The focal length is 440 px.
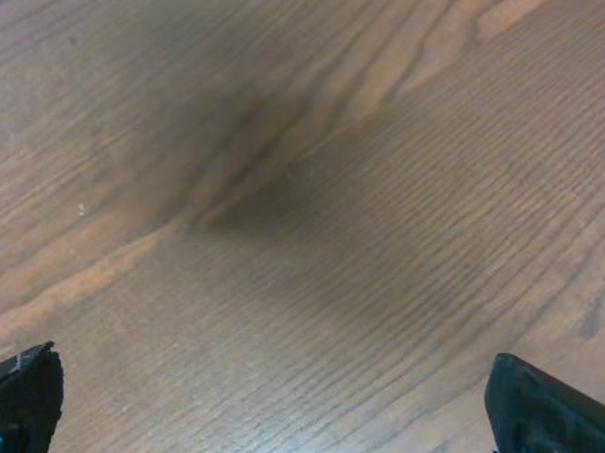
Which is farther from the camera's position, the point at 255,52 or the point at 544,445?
the point at 255,52

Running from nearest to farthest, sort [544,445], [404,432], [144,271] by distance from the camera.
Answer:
1. [544,445]
2. [404,432]
3. [144,271]

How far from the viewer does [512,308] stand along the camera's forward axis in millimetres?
262

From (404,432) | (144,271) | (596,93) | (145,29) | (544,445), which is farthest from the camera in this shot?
(145,29)

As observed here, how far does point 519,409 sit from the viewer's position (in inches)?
3.45

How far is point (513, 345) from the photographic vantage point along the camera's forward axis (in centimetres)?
25.8

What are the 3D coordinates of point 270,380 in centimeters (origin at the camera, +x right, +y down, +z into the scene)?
(-1.9, 9.0, 25.5)

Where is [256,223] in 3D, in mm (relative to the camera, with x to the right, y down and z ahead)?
(-30, -2, 278)

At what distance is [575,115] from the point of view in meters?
0.291

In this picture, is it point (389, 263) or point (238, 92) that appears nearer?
point (389, 263)

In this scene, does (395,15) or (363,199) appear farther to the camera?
(395,15)

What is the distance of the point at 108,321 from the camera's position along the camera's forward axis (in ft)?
0.870

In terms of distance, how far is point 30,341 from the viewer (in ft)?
0.862

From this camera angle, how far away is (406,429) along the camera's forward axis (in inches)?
9.76

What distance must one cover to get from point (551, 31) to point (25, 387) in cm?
35.4

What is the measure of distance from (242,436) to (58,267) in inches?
6.22

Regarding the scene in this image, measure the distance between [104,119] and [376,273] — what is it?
0.699 ft

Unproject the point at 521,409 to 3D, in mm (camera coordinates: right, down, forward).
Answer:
(42, 35, 87)

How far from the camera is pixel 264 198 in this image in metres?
0.282

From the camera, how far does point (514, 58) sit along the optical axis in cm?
30.1

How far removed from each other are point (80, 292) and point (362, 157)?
7.88 inches

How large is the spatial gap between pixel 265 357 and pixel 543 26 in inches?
11.22

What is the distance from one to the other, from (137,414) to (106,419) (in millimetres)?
19
